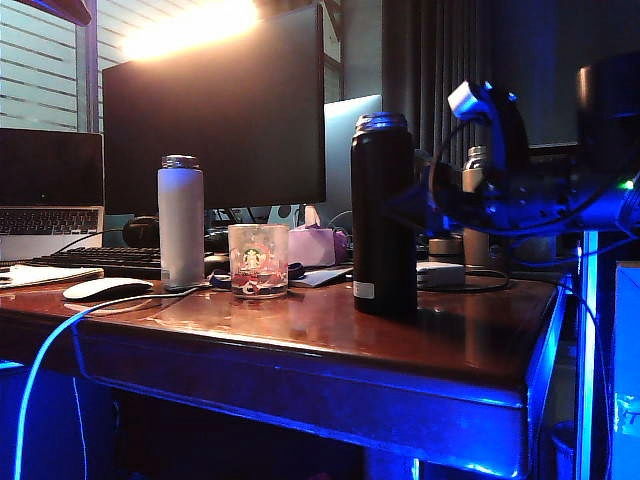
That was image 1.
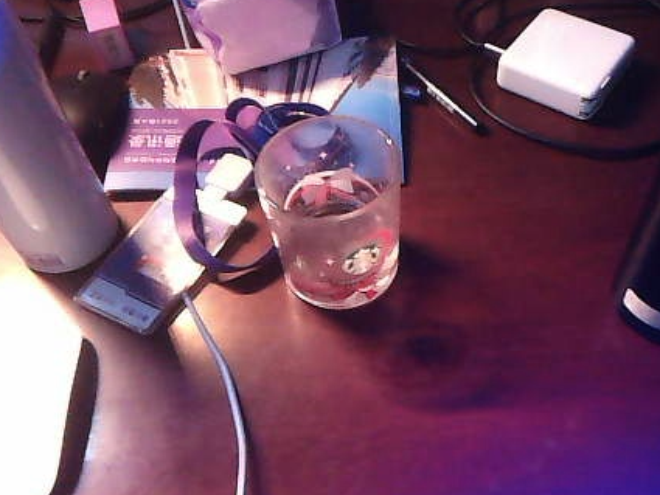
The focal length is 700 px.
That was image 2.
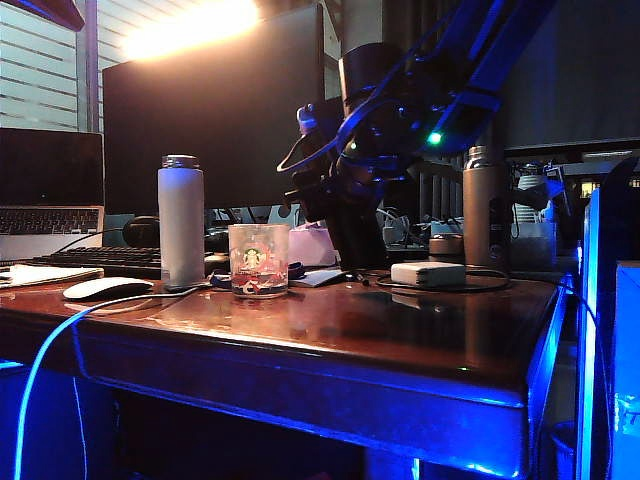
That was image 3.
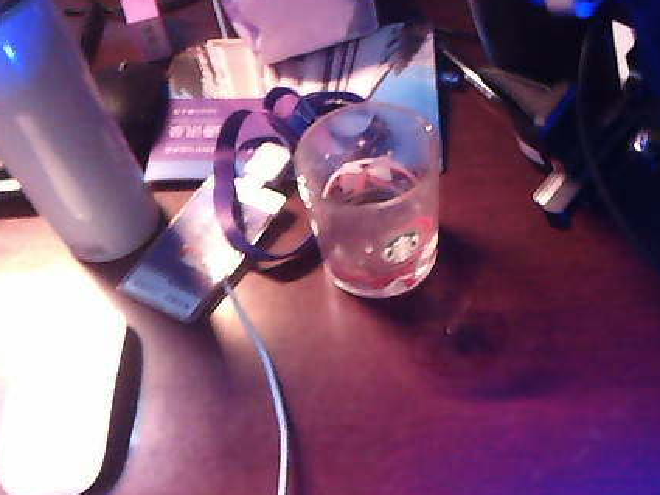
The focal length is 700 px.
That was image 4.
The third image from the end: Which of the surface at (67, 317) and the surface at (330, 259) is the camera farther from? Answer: The surface at (67, 317)
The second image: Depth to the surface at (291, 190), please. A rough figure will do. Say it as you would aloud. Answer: Thirty-eight centimetres
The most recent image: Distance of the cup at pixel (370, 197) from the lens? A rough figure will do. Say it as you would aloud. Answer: Thirty-seven centimetres
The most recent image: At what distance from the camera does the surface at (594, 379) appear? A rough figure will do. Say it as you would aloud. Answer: Thirty-eight centimetres
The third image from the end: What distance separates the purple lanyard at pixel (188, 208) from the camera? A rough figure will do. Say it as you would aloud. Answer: Forty-seven centimetres
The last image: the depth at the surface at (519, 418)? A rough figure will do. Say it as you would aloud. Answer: Thirty-seven centimetres
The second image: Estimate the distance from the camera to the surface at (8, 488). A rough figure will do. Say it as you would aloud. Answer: Thirty-eight centimetres
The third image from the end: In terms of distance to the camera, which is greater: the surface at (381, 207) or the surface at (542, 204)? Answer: The surface at (542, 204)
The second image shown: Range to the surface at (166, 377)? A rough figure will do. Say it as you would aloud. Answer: Forty-one centimetres
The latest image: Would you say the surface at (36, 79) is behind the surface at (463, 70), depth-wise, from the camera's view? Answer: No
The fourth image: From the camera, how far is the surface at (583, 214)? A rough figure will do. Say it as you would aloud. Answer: Forty-four centimetres
